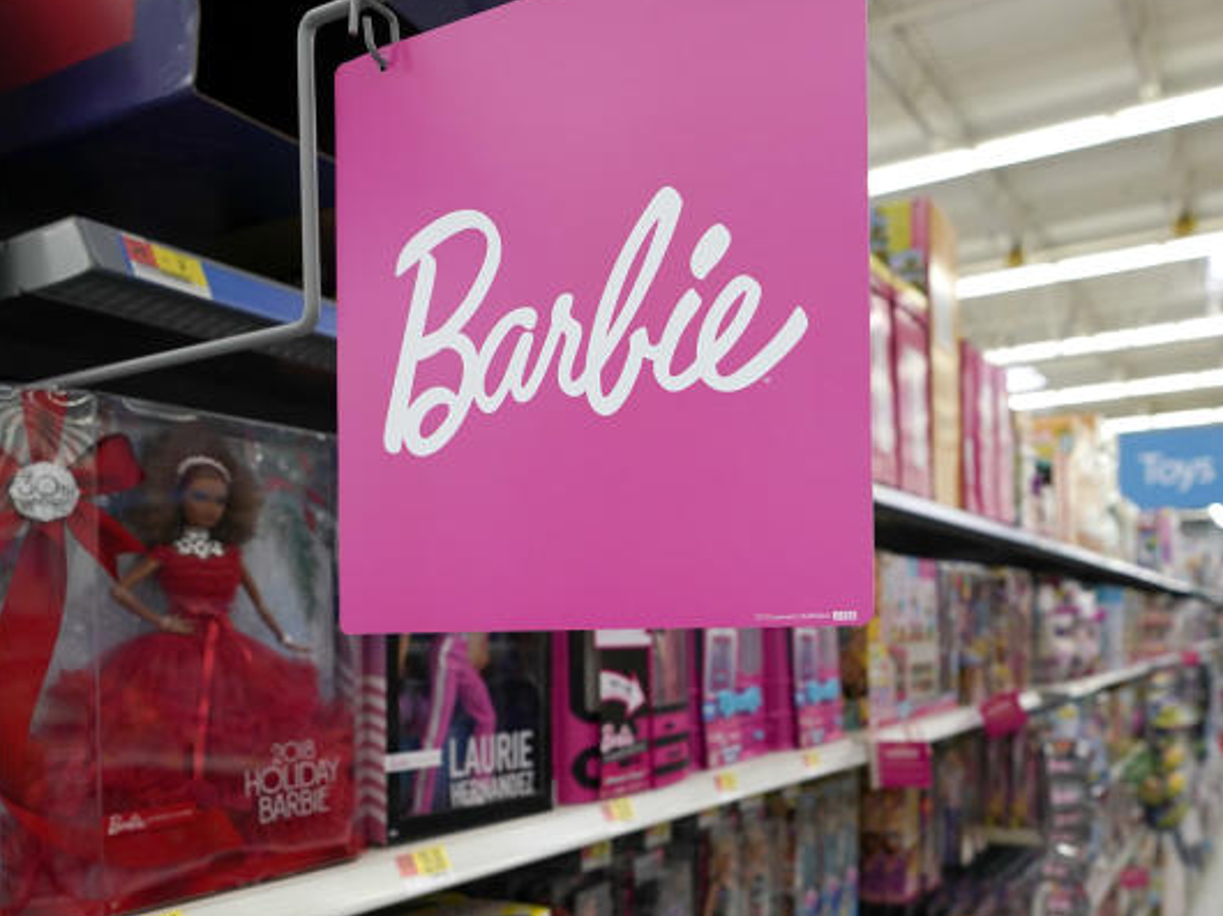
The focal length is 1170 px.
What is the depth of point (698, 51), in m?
0.60
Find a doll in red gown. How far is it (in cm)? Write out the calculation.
Location: (190, 718)
Opposite edges: (158, 903), (222, 441)
Apparent size = sqrt((222 - 158)^2 + (903 - 441)^2) = 466 px
Real size: about 28.9 cm
Distance = focal length * real size / apparent size = 1170 * 28.9 / 466 = 72.6 cm
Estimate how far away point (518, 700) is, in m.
0.97
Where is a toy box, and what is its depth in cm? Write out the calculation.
Location: (153, 656)
Opposite edges: (148, 905), (153, 407)
Apparent size = sqrt((153 - 148)^2 + (905 - 407)^2) = 498 px
Real size: about 30.0 cm
Distance = focal length * real size / apparent size = 1170 * 30.0 / 498 = 70.5 cm
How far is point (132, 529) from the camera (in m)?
0.70
